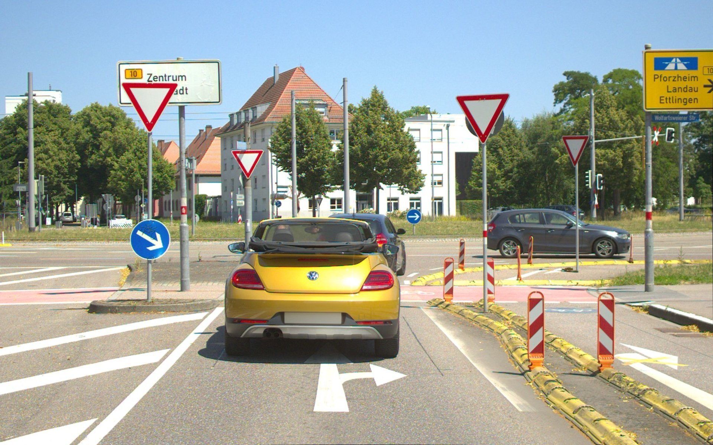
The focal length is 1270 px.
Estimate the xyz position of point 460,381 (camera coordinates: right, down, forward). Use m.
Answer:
(0.96, 1.47, 11.48)

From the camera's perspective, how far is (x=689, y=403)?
10183 millimetres

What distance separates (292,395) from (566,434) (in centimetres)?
266

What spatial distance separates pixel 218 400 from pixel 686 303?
12.0 metres

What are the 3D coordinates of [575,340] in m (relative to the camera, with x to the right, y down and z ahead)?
(2.47, 1.36, 14.19)

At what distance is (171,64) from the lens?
22.8m

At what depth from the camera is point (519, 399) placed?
10360mm

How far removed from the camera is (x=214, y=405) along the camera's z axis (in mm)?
9890

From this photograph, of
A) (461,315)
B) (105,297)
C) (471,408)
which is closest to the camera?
(471,408)

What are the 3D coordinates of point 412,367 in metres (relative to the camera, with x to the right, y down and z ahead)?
(0.57, 1.46, 12.47)

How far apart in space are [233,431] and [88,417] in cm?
123

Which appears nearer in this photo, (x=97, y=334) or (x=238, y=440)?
(x=238, y=440)

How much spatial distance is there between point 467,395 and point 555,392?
73 cm

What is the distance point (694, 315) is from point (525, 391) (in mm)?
7263

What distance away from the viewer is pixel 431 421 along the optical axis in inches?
364

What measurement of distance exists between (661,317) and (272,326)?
320 inches

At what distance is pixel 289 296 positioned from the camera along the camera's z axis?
1229cm

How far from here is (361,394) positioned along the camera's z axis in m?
10.6

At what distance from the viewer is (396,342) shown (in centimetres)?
1237

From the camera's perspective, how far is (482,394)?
10664 millimetres

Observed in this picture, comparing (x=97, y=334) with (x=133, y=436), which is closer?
(x=133, y=436)

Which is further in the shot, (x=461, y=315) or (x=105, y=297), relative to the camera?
(x=105, y=297)

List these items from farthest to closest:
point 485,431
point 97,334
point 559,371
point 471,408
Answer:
point 97,334, point 559,371, point 471,408, point 485,431
